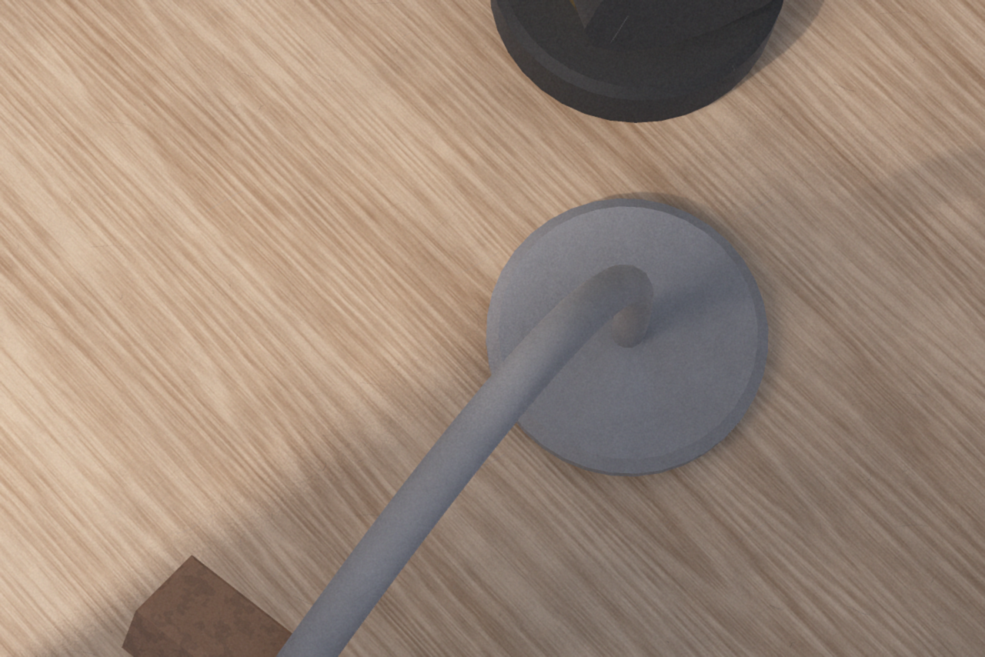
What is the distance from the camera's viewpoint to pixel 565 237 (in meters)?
0.758

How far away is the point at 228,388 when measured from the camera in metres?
0.761

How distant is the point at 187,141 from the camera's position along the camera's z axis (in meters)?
0.785

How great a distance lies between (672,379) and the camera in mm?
744

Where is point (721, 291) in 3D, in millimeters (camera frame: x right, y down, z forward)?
(92, -15, 753)

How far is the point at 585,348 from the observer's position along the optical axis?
0.747 m

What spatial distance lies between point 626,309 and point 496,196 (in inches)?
5.40

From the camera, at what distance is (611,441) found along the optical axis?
0.739 m

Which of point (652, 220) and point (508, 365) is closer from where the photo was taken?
point (508, 365)

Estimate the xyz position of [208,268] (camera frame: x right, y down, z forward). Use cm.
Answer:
(-11.7, -2.5, 77.2)

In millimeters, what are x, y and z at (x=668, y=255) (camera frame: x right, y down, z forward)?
(71, -30, 756)

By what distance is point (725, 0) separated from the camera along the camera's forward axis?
2.301 feet

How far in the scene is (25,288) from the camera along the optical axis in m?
0.770

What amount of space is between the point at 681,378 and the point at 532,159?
0.376ft

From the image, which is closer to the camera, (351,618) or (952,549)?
(351,618)

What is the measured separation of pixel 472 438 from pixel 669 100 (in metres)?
0.286

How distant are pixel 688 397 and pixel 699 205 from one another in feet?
0.287

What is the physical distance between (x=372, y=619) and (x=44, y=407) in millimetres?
159

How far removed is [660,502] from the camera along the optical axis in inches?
29.58

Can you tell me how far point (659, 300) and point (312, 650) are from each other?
0.288 metres

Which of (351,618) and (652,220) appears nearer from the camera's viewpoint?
(351,618)
